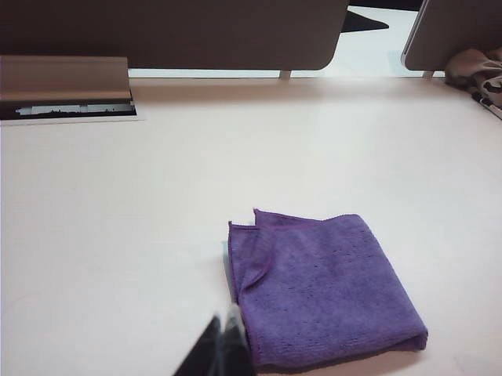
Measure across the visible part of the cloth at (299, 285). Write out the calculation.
True size ~ 15.8 cm
Edges: (232, 298), (393, 269)
Size in the image = sqrt((393 - 232)**2 + (298 - 269)**2) = 164 px
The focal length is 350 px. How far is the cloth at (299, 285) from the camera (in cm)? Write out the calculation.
Distance = focal length * true size / size in the image = 350 * 15.8 / 164 = 33.7 cm
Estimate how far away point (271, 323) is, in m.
0.278
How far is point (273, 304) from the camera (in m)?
0.302
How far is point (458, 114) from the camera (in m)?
0.732
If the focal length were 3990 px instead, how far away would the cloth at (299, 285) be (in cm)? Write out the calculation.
Distance = focal length * true size / size in the image = 3990 * 15.8 / 164 = 384.4 cm
